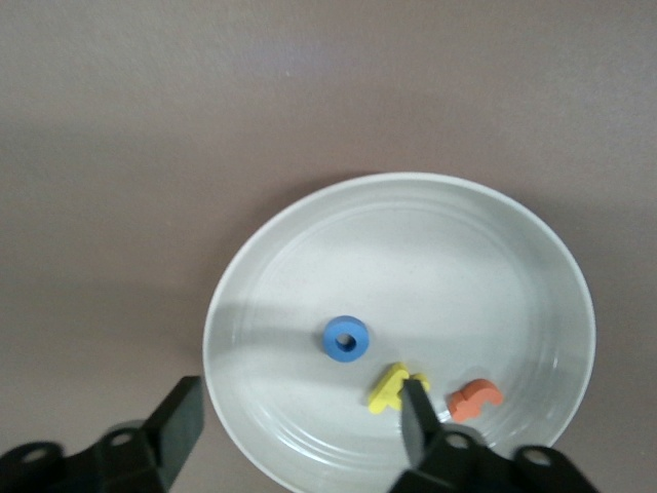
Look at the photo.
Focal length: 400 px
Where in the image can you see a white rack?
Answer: can't see any white rack
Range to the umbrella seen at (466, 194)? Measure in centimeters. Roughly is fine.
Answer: umbrella not found
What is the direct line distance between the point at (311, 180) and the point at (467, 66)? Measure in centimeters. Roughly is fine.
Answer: 9 cm
